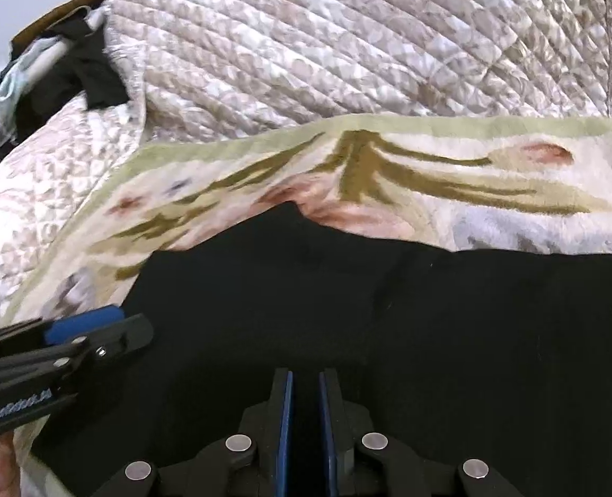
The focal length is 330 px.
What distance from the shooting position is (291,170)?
12.41 inches

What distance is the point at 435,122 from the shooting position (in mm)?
351

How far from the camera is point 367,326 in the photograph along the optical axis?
15.1 centimetres

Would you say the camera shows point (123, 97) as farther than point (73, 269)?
Yes

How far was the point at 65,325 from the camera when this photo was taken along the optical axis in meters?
0.161

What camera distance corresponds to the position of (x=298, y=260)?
7.75 inches

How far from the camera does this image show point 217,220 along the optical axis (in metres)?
0.299

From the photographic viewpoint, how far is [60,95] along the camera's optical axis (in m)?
0.426

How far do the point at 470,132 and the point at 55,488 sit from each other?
0.485 meters

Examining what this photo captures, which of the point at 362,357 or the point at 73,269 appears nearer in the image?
the point at 362,357

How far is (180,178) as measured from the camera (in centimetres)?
41.0

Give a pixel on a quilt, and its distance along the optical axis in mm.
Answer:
(385, 47), 370 mm

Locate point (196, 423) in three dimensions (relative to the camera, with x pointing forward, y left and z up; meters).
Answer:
(0.129, 0.051, -0.079)

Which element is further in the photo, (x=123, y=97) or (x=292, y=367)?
(x=123, y=97)

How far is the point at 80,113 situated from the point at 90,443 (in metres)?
0.536

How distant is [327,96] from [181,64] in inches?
9.94

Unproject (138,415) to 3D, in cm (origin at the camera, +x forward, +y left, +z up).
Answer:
(13.7, 8.8, -8.4)

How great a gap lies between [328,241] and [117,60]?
1.860 ft
